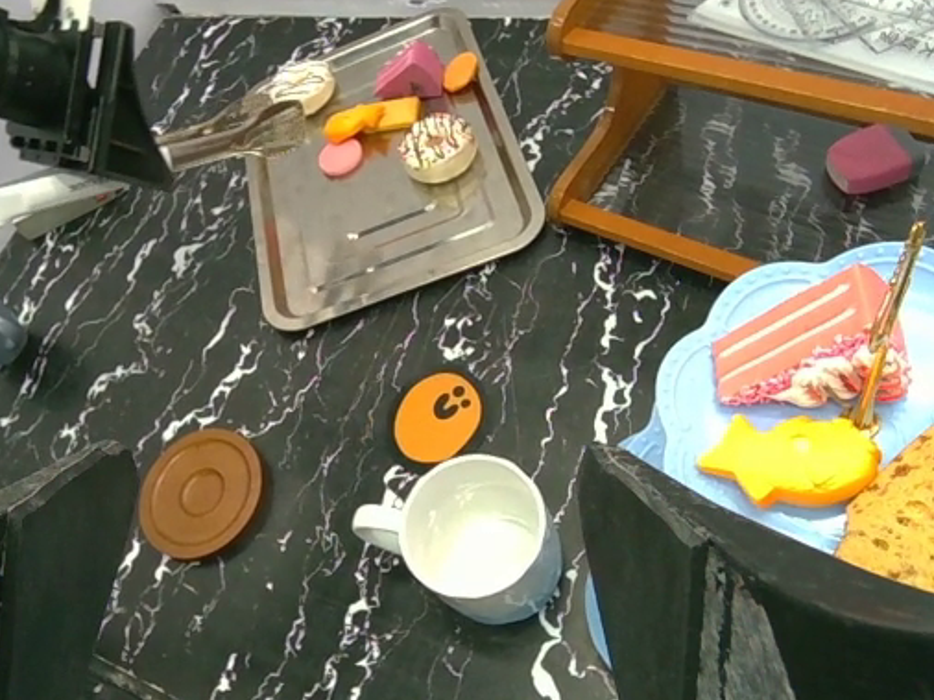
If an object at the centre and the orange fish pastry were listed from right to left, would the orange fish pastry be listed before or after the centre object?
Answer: before
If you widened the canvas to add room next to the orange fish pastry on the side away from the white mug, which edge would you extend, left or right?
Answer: right
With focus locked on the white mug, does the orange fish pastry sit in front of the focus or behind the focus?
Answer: in front of the focus
